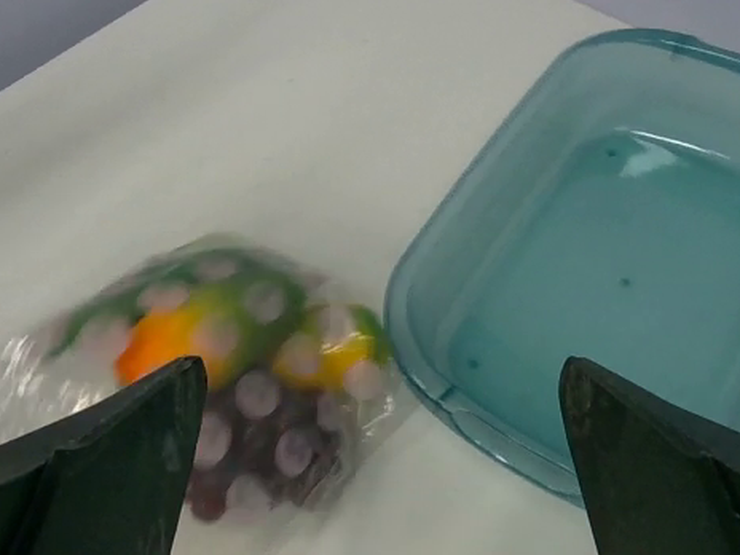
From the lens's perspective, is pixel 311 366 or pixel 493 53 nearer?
pixel 311 366

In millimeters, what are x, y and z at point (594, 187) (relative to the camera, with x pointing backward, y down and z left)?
(-525, -76, -190)

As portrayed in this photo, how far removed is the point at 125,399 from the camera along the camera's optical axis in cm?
11.5

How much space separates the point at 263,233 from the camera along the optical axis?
544 mm

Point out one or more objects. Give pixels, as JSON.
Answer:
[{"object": "food", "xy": [230, 364]}]

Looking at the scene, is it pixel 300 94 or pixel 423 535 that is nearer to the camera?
pixel 423 535

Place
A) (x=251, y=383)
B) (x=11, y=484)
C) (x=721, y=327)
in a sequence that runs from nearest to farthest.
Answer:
(x=11, y=484) → (x=251, y=383) → (x=721, y=327)

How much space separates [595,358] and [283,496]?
0.24 metres

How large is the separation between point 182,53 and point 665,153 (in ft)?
1.66

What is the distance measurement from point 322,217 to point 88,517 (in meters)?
0.46

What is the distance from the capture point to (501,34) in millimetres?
641

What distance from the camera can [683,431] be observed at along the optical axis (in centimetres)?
9.5

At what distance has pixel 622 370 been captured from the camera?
0.44 meters

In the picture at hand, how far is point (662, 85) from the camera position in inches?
20.22

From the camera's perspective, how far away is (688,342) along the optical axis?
17.40 inches

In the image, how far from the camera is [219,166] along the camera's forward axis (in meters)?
0.59

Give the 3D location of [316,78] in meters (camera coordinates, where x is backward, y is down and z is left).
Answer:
(-0.641, -0.202, 0.054)

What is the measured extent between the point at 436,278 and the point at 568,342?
0.359 ft
